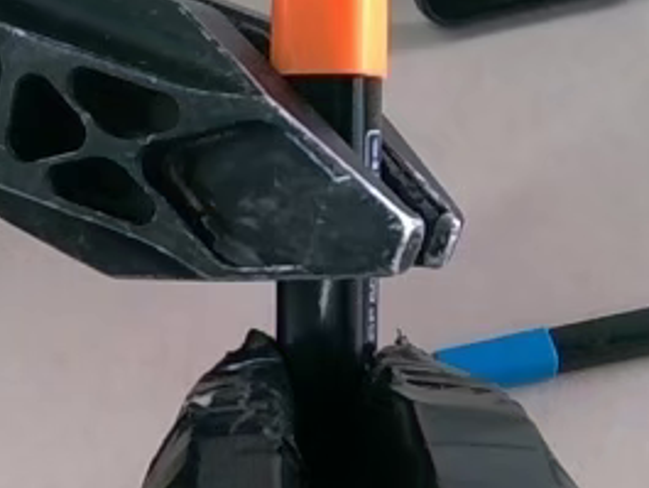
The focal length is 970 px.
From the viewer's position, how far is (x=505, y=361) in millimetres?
215

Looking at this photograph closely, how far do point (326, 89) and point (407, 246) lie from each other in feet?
0.052

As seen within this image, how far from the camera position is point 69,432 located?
0.222 meters

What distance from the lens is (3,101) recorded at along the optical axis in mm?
92

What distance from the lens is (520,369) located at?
21.4cm

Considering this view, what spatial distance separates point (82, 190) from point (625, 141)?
0.192 meters

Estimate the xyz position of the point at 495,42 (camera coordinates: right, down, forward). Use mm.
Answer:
(48, -57, 285)

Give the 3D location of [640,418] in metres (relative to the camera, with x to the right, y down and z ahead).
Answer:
(0.066, 0.037, 0.208)

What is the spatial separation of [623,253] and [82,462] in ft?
0.444

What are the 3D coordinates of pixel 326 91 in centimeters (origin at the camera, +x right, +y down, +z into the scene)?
(0.0, -1.3, 8.8)

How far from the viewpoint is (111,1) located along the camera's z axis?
0.090 m

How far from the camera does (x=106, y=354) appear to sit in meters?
0.234

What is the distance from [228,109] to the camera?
87mm

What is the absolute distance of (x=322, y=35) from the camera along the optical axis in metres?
0.088

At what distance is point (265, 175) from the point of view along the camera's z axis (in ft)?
0.285

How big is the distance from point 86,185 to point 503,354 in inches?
5.56

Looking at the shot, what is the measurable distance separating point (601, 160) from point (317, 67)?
0.180 metres

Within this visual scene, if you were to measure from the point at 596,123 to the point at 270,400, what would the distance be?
0.654 ft
